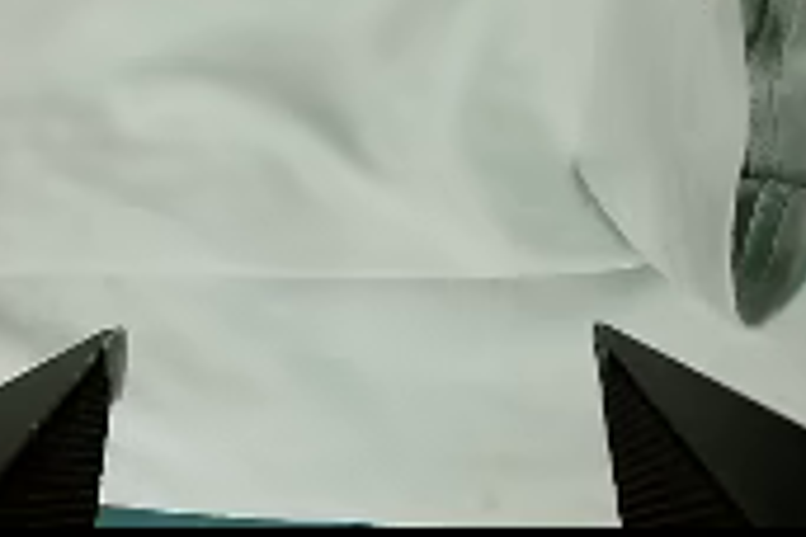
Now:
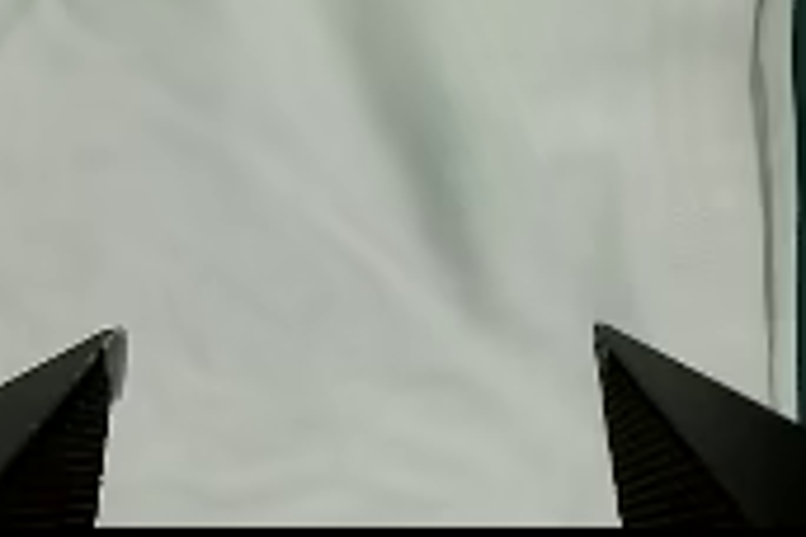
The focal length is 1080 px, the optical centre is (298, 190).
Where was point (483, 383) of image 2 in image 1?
[509, 469]
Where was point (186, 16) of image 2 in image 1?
[265, 95]
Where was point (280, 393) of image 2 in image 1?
[307, 456]
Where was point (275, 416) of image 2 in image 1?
[299, 477]
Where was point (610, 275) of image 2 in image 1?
hidden
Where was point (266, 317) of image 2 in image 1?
[304, 385]
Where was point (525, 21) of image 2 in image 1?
[599, 153]
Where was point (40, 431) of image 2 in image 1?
on the gripper
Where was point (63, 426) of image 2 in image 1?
on the gripper
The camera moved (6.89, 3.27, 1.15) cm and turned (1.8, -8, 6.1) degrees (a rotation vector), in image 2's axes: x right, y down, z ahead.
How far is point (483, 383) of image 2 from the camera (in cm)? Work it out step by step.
Same point in image 1: (509, 469)
Lens distortion: small
Without the rotation = (509, 469) rotated by (-1.8, 8, -6.1) degrees = (706, 484)
Parallax in x = 706 - 483 = 223 px
Pixels from centre = 706 - 298 = 408 px
Depth = (focal length · move right - pixels from centre · move ahead) / parallax = (1080 · 6.89 - 408 · 1.15) / 223 = (7441.2 - 469.2) / 223 = 6972 / 223 = 31.3 cm
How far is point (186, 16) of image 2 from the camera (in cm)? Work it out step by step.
Same point in image 1: (265, 95)
Lens distortion: small
Without the rotation = (265, 95) rotated by (-1.8, 8, -6.1) degrees = (408, 125)
Parallax in x = 408 - 186 = 222 px
Pixels from centre = 408 - 298 = 110 px
Depth = (focal length · move right - pixels from centre · move ahead) / parallax = (1080 · 6.89 - 110 · 1.15) / 222 = (7441.2 - 126.5) / 222 = 7314.7 / 222 = 32.9 cm
